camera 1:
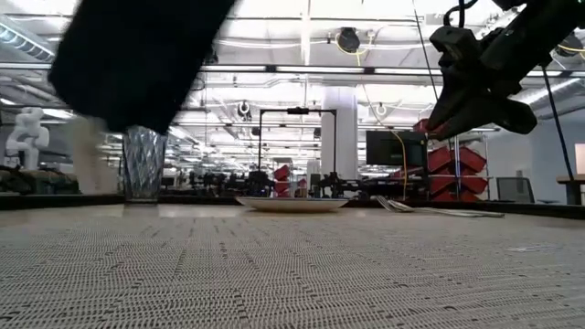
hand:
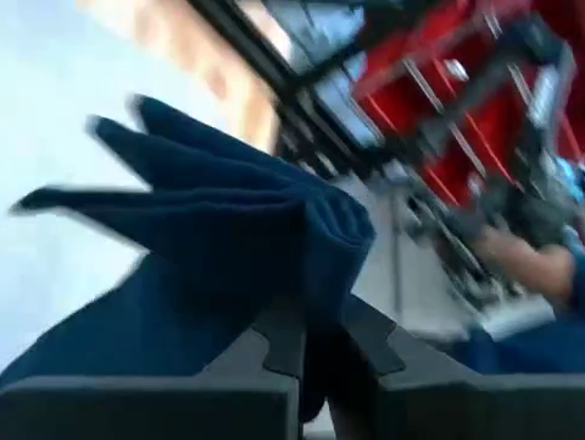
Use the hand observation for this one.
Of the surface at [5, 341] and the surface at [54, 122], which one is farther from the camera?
The surface at [54, 122].
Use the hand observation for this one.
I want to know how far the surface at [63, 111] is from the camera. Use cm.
38.9 cm.
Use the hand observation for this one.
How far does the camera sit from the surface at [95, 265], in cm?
36.5 cm.
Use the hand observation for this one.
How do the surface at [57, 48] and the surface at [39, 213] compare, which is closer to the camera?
The surface at [39, 213].
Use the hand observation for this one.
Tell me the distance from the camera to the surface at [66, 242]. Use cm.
35.0 cm.
